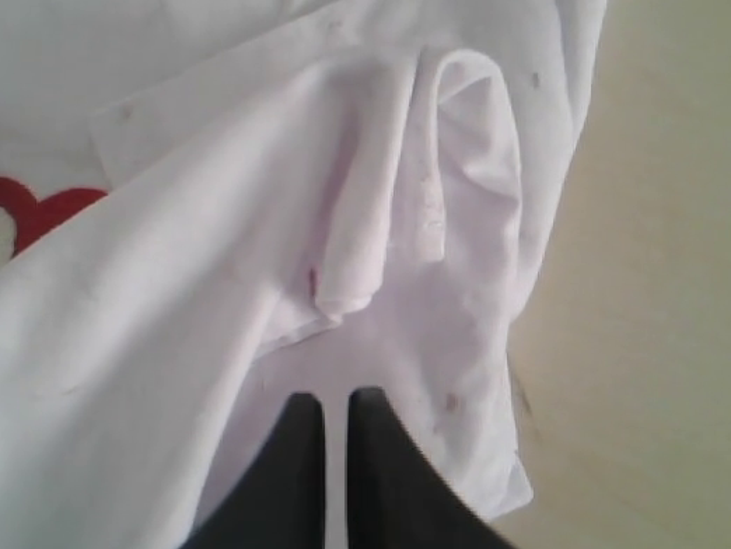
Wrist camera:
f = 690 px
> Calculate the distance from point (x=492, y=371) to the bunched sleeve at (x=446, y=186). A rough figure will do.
about 5 cm
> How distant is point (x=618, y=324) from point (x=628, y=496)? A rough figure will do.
about 5 cm
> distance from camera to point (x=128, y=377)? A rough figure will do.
about 19 cm
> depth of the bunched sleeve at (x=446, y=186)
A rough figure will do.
about 20 cm
